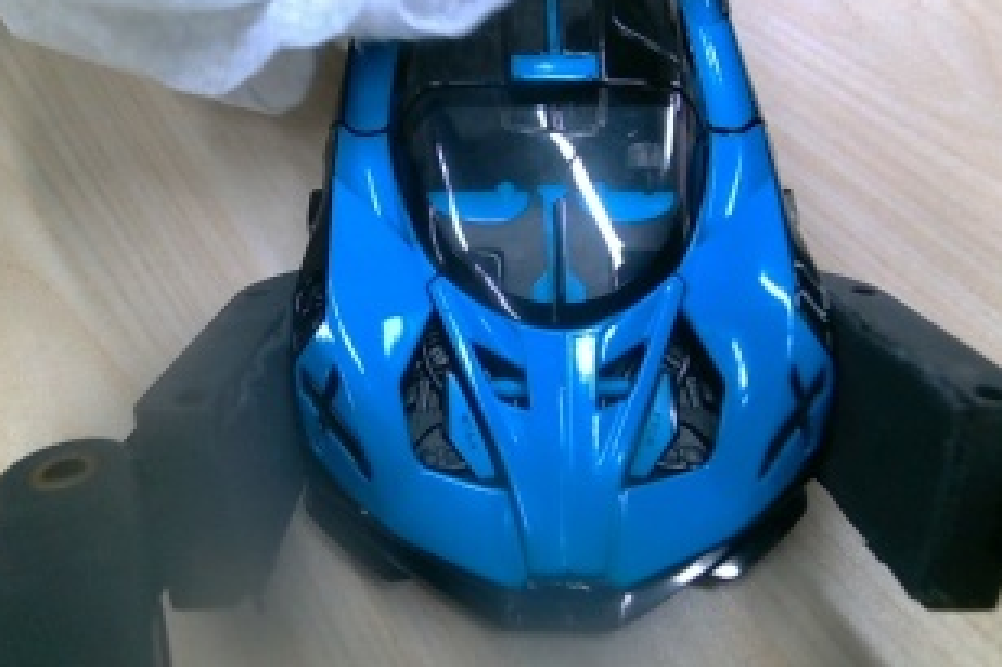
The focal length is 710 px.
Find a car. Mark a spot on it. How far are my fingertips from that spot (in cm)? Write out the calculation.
Where the fingertips would meet: at (543, 316), depth ≈ 11.2 cm
Car: at (561, 379), depth ≈ 8.5 cm
Forward = object depth − fingertip depth = 8.5 − 11.2 = -2.7 cm
Right of the fingertips ≈ 0.0 cm
Down from the fingertips ≈ 0.6 cm
Straight-line distance = √(forward² + right² + down²) = √((-2.7)² + 0.0² + 0.6²) = 2.8 cm
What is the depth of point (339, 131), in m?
0.104
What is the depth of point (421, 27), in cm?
9.8
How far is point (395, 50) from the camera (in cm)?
11.0
